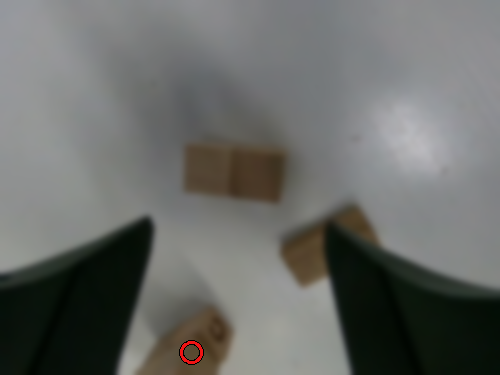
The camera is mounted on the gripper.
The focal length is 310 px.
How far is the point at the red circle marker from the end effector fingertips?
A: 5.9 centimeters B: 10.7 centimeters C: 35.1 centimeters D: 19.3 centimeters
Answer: B
